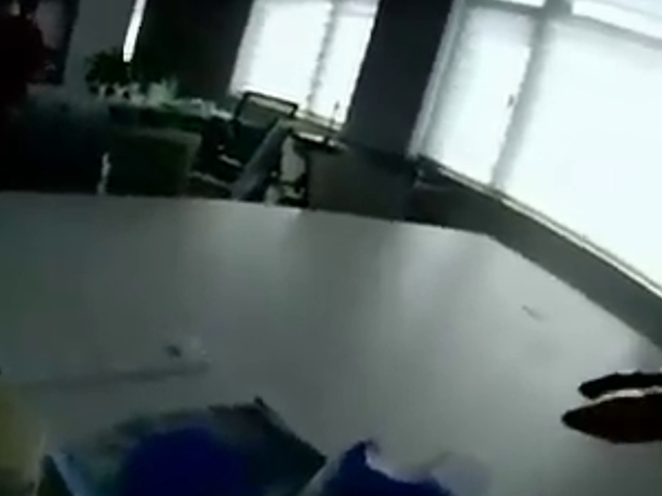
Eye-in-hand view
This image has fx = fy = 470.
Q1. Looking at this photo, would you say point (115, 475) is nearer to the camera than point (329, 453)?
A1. Yes.

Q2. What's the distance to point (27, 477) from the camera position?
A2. I'd say 22.7 cm.

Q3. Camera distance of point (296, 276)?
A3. Approximately 72.9 cm.

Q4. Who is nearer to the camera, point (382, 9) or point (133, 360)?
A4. Point (133, 360) is nearer.

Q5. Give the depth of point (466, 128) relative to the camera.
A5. The camera is 267.1 cm from point (466, 128).

